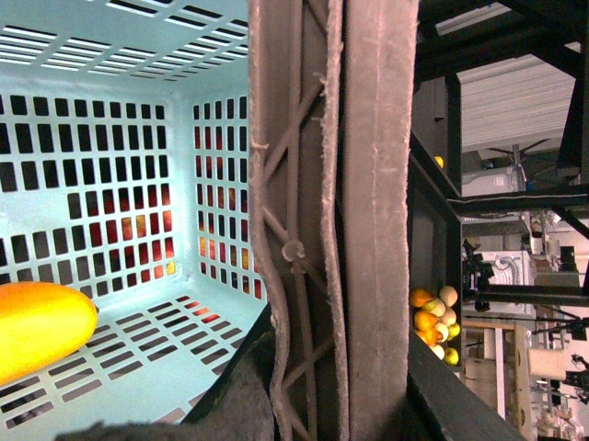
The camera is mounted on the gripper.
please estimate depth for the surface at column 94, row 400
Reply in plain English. Its depth is about 24.3 centimetres.
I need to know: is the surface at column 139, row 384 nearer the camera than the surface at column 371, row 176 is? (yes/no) No
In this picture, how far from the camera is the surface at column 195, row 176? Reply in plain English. I'd estimate 36.1 centimetres.
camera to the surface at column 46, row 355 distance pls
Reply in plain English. 24.3 centimetres.
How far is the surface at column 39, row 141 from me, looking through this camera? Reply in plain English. About 26.8 centimetres.
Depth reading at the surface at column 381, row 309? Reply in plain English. Roughly 7.1 centimetres from the viewpoint.
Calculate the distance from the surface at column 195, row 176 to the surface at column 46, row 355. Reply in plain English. They're about 19.2 centimetres apart.
